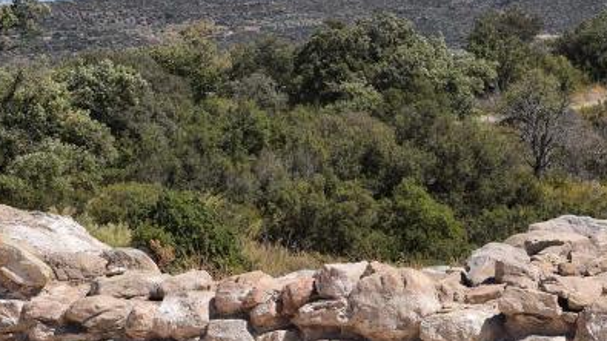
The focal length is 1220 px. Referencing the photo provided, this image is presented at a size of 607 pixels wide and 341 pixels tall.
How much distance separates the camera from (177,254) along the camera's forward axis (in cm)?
1232

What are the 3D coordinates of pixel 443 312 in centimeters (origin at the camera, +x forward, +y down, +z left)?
(708, 83, -81)

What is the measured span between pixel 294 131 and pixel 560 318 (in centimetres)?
1416

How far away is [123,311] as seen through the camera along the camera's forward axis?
782 centimetres

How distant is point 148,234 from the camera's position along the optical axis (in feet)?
41.2

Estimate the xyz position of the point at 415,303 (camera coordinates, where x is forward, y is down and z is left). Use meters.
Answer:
(7.10, 0.78, -0.65)

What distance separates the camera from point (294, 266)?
490 inches

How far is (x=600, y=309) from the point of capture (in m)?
6.64

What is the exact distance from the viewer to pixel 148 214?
537 inches

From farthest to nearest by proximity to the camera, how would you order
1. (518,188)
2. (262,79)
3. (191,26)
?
1. (191,26)
2. (262,79)
3. (518,188)

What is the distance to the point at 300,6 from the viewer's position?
2612 inches

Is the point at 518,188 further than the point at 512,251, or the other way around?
the point at 518,188

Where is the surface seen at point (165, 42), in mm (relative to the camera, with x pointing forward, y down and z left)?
(34883, -3551, 3782)

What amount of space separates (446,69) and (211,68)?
19.5ft

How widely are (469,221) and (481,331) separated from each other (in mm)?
8110

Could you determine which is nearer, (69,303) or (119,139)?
(69,303)

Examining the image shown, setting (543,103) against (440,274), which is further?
(543,103)

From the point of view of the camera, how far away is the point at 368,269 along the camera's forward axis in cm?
735

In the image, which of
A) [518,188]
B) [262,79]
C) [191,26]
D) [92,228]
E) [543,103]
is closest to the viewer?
[92,228]

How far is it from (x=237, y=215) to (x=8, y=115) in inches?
230

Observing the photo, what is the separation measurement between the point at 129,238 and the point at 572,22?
48.8m

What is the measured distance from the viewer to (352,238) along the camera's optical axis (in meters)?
14.0

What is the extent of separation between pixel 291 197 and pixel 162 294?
753 centimetres
